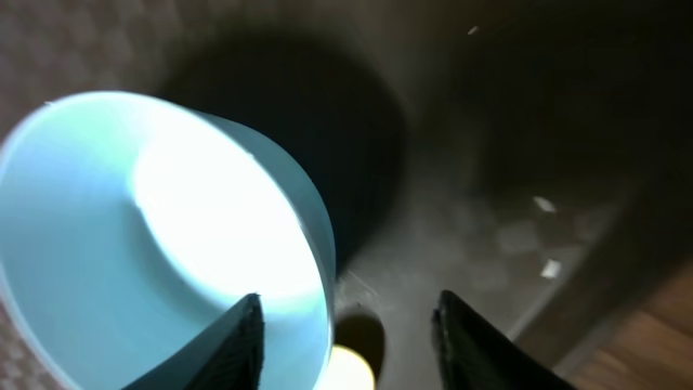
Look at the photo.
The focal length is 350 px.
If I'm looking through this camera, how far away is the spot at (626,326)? Approx. 12.5 cm.
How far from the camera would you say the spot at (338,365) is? Approx. 14.5 cm.
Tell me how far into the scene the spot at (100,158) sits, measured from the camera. Approx. 13.2 cm.
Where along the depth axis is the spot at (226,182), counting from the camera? Approx. 14.2 cm.
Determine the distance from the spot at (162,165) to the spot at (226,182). Approx. 2.9 cm.
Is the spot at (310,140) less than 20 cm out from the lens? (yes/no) Yes.
